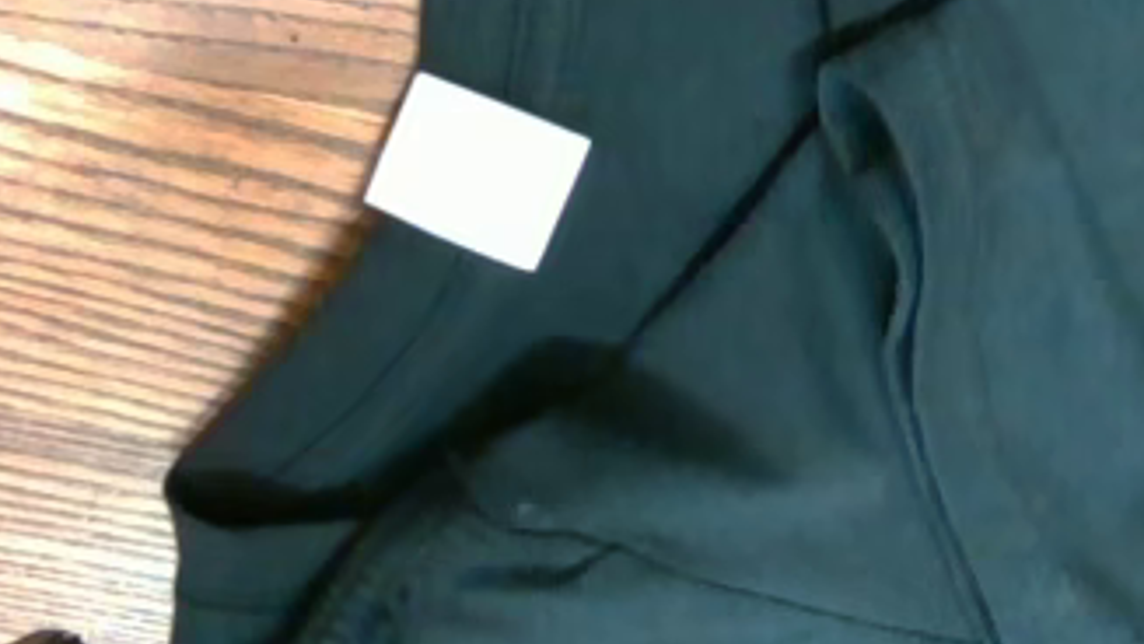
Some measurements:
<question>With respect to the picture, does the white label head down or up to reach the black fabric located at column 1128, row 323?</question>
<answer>Down.</answer>
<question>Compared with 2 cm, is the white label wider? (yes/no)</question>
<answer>Yes.</answer>
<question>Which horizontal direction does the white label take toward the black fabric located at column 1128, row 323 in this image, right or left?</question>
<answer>Right.</answer>
